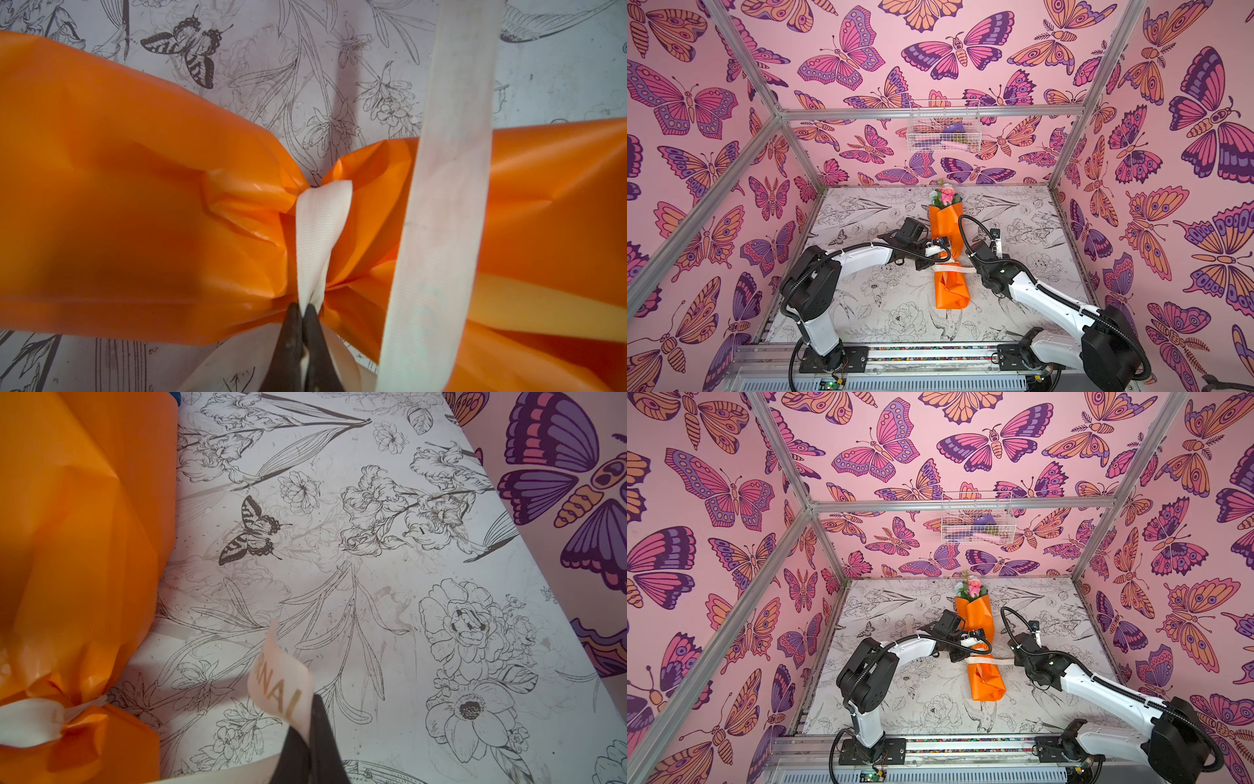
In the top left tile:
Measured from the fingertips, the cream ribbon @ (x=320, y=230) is 4 cm away.
